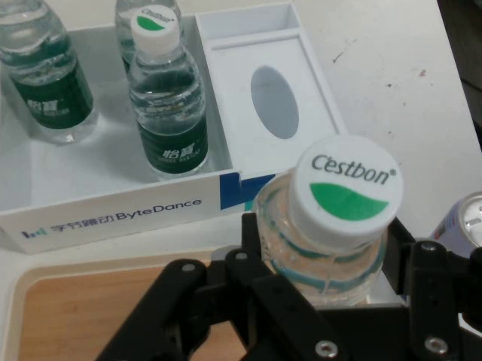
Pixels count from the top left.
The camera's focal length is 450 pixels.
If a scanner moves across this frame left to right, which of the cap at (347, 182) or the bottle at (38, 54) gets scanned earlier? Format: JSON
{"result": "the bottle"}
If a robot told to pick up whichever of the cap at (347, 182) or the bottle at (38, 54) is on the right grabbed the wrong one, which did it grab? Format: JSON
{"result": "the bottle"}
